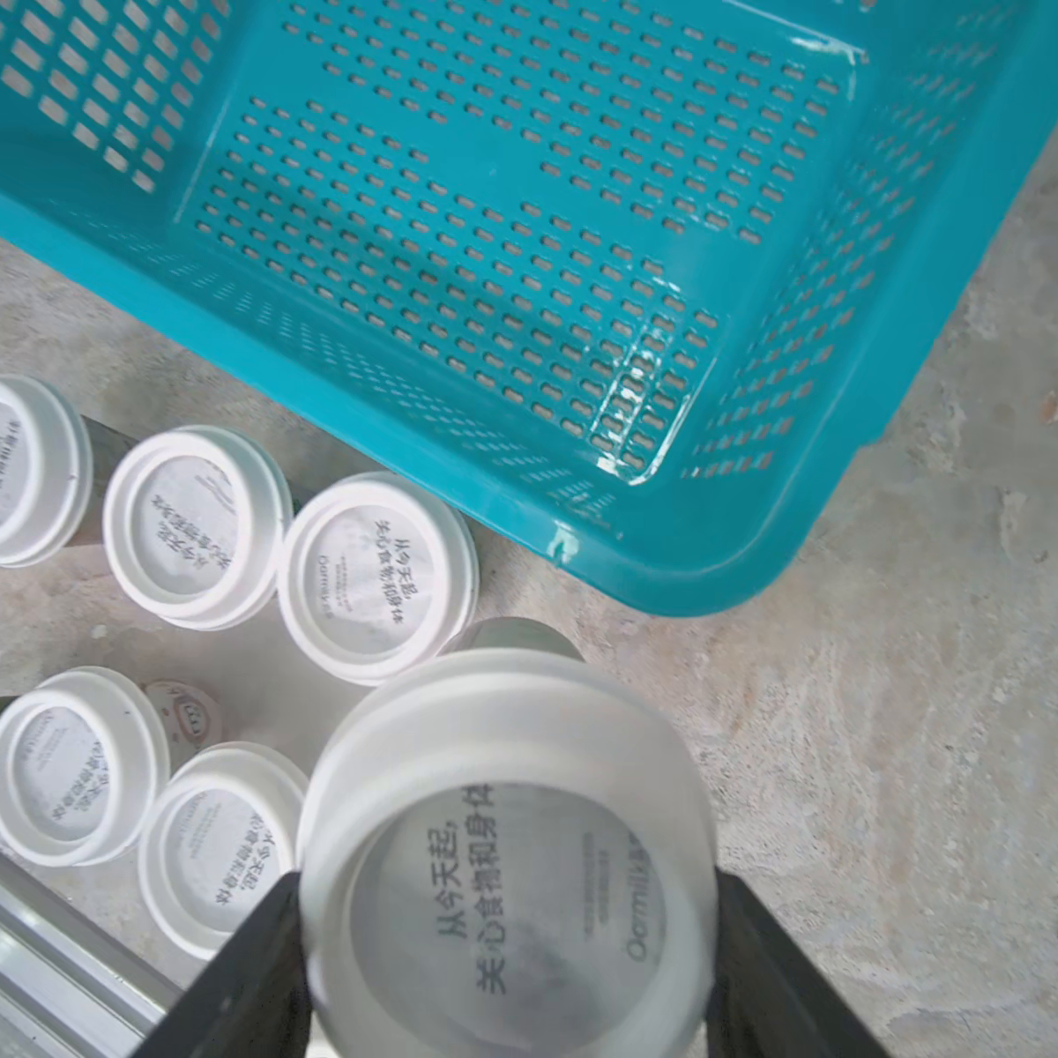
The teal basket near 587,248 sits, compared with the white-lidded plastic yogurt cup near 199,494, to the right in the photo.
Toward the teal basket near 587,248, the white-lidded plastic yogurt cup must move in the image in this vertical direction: up.
